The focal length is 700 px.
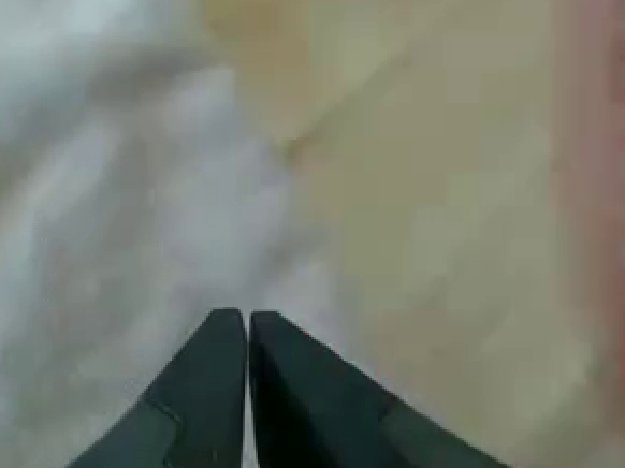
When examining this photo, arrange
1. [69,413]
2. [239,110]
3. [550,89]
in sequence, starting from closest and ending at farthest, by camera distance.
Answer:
[69,413]
[239,110]
[550,89]

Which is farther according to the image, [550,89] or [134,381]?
[550,89]

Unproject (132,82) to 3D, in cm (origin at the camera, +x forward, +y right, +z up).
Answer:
(16.3, -4.4, 3.7)

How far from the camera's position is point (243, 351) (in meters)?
0.088

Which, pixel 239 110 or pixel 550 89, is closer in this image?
pixel 239 110

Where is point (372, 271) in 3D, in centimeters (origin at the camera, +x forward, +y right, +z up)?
(17.7, 1.4, -0.9)

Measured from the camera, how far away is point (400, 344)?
177mm

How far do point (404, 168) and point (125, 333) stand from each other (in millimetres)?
82

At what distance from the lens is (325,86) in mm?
181

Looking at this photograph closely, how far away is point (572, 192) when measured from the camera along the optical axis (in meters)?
0.200

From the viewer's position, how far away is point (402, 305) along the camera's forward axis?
17.9 centimetres

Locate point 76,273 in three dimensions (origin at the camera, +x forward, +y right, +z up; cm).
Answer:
(15.1, -5.3, -0.9)

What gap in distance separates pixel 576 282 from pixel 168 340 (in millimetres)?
108

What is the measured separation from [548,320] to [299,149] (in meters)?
0.077

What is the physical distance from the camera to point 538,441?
0.185 metres

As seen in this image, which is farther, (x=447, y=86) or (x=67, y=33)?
(x=447, y=86)

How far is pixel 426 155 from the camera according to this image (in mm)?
187

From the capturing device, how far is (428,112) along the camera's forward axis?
0.622ft

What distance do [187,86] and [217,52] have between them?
12mm

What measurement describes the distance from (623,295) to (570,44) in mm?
70

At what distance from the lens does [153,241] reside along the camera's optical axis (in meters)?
0.158

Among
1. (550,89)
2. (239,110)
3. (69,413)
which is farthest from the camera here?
(550,89)
